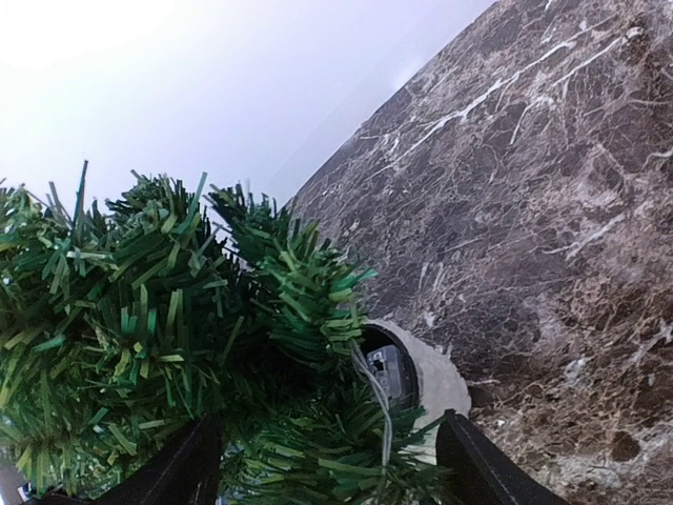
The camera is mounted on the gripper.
Need the camera-distance difference: the spot at pixel (x=130, y=93) minus the spot at pixel (x=539, y=80). No need to be exact. Reply in plain English.
Answer: From the viewpoint, the spot at pixel (x=130, y=93) is farther than the spot at pixel (x=539, y=80) by approximately 20 cm.
How far off is the spot at pixel (x=446, y=440) from the spot at pixel (x=611, y=449)? No need to be exact. Reply in plain English.
Answer: The distance of the spot at pixel (x=611, y=449) from the spot at pixel (x=446, y=440) is about 12 cm.
Estimate, in the real 3D scene, the distance from the spot at pixel (x=386, y=327) to the spot at pixel (x=405, y=291). No need to be exact. Reply in plain English.
Answer: The spot at pixel (x=405, y=291) lies at a distance from the spot at pixel (x=386, y=327) of about 11 cm.
In this photo, does the spot at pixel (x=446, y=440) lie less than 7 cm from the point the shot was taken from? Reply YES or NO.
Answer: NO
Roughly how much farther back than the spot at pixel (x=611, y=449) is the spot at pixel (x=405, y=291)? No need to be exact. Reply in plain English.
Answer: Seen from the camera, the spot at pixel (x=405, y=291) lies further off than the spot at pixel (x=611, y=449) by about 17 cm.
